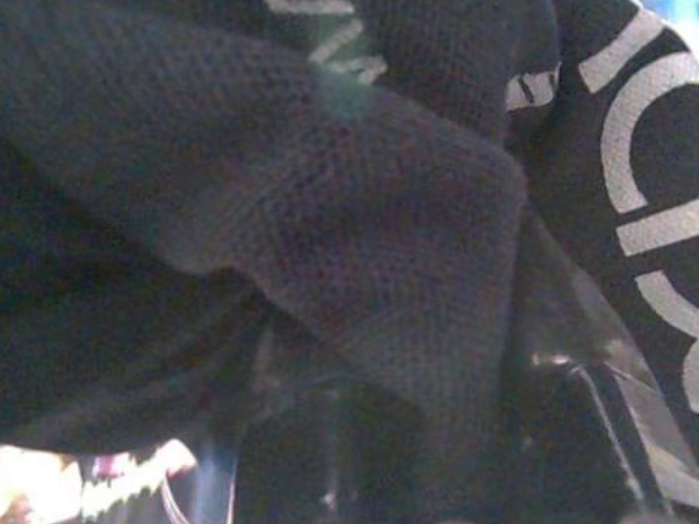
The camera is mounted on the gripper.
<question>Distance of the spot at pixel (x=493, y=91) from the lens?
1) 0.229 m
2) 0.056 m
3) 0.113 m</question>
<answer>2</answer>
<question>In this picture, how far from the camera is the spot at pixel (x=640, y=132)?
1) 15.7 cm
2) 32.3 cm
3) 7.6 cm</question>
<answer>3</answer>
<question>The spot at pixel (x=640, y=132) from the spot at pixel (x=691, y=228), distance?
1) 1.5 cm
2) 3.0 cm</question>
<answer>1</answer>
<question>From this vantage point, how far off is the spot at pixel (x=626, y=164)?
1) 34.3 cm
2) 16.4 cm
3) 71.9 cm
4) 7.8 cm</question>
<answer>4</answer>
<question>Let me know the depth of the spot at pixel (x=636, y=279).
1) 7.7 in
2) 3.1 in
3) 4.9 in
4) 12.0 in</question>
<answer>2</answer>
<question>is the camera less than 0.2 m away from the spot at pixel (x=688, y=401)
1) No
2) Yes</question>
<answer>2</answer>
